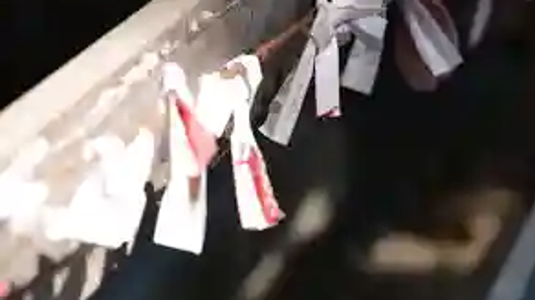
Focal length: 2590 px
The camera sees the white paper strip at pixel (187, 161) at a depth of 43.1 in.
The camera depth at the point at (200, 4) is 46.0 in.
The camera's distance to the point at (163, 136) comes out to 43.3 in.
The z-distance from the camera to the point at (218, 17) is 46.0 in.
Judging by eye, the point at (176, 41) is 44.6 in from the camera.
